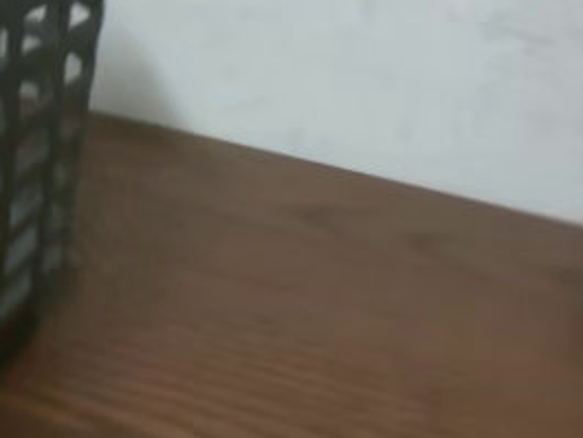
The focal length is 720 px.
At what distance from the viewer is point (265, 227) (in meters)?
0.509

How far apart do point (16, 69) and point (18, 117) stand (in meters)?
0.019

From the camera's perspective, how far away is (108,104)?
2.067 ft

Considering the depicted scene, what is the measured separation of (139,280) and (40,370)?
9.4 cm

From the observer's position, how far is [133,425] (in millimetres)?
324

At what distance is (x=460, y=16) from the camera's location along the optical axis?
0.554 meters

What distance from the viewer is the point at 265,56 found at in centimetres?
59.0

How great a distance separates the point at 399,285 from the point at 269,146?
208 millimetres

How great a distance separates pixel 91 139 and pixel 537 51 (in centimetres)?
35.7

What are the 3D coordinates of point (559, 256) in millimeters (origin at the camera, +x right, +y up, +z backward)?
(212, -29, -550)

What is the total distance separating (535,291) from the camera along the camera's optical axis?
0.496 m

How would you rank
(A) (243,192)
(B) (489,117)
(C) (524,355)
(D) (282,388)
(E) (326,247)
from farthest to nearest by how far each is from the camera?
(B) (489,117) > (A) (243,192) > (E) (326,247) > (C) (524,355) > (D) (282,388)

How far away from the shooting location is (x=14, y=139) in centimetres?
25.7

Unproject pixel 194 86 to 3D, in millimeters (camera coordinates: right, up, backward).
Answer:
(-79, 108, -611)

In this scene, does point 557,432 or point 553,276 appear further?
point 553,276

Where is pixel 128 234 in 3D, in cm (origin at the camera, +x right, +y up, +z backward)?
(-10.4, -1.1, -46.8)

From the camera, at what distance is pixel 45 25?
25.4 cm

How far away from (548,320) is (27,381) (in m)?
0.321

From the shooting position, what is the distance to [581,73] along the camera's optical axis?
1.837 feet

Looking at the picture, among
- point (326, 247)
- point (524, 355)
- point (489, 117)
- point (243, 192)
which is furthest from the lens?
point (489, 117)

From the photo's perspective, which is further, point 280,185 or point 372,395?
point 280,185

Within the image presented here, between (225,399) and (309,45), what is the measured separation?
0.328 meters

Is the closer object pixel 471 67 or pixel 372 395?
pixel 372 395
